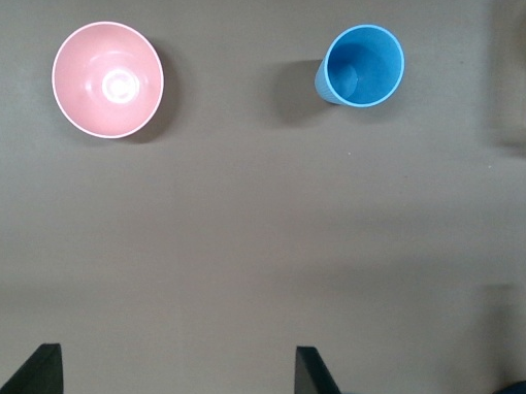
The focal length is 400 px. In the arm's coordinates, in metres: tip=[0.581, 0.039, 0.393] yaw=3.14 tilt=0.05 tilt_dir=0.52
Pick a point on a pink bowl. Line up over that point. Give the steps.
Pink bowl: pixel (108, 81)
Spot straight below the gripper: (211, 212)
Error right in the image ≈ -0.133 m
Error up in the image ≈ 0.176 m
Image right, in the arm's axes = (cos(yaw), sin(yaw)) = (cos(3.14), sin(3.14)) = (-1.000, 0.002)
Image up, in the arm's axes = (-sin(yaw), cos(yaw)) = (-0.002, -1.000)
Move = error right * image right + error up * image up = -0.133 * (-1.000, 0.002) + 0.176 * (-0.002, -1.000) = (0.133, -0.176) m
New position = tip + move = (0.581, 0.039) + (0.133, -0.176) = (0.714, -0.137) m
Length of the move = sqrt(0.133^2 + (-0.176)^2) = 0.221 m
Lined up before moving (within 0.02 m)? 0.221 >= 0.02, so no
